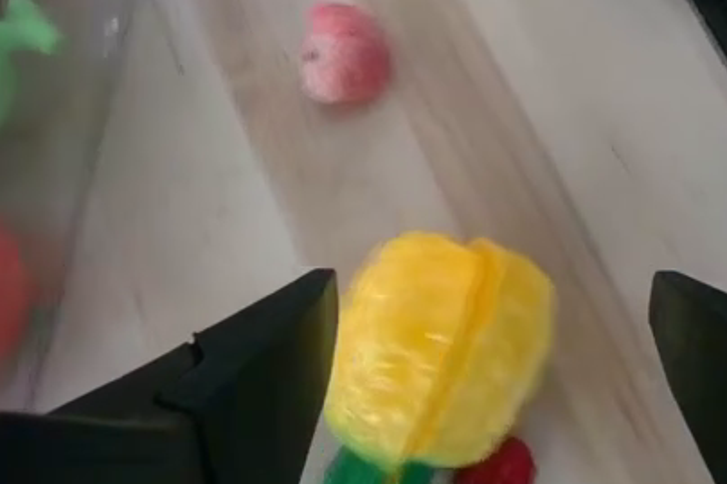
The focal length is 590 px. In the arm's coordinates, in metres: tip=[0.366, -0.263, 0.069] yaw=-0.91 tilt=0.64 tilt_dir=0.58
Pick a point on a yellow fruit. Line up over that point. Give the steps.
Yellow fruit: pixel (439, 346)
Where the gripper would land: (488, 302)
Offset right in the picture ≈ -0.011 m
Offset up in the picture ≈ -0.009 m
Picture right, in the arm's axes = (cos(yaw), sin(yaw)) = (cos(-0.91), sin(-0.91)) = (0.614, -0.790)
Picture up, in the arm's axes = (-sin(yaw), cos(yaw)) = (0.790, 0.614)
Move = offset right × picture right + offset up × picture up = -0.011 × (0.614, -0.790) + (-0.009) × (0.790, 0.614) = (-0.014, 0.003) m
Target = tip + move = (0.366, -0.263) + (-0.014, 0.003) = (0.352, -0.260) m
Length of the move = √((-0.014)² + 0.003²) = 0.014 m
Lined up already (within 0.02 m)? 0.014 < 0.02, so yes
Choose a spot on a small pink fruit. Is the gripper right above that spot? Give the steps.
Small pink fruit: pixel (344, 53)
Where the gripper would land: (488, 302)
Offset right in the picture ≈ -0.035 m
Offset up in the picture ≈ 0.068 m
Picture right, in the arm's axes = (cos(yaw), sin(yaw)) = (cos(-0.91), sin(-0.91)) = (0.614, -0.790)
Picture up, in the arm's axes = (-sin(yaw), cos(yaw)) = (0.790, 0.614)
Move = offset right × picture right + offset up × picture up = -0.035 × (0.614, -0.790) + 0.068 × (0.790, 0.614) = (0.032, 0.069) m
Target = tip + move = (0.366, -0.263) + (0.032, 0.069) = (0.398, -0.194) m
Length of the move = √(0.032² + 0.069²) = 0.076 m
Lined up (within 0.02 m)? 0.076 ≥ 0.02, so no
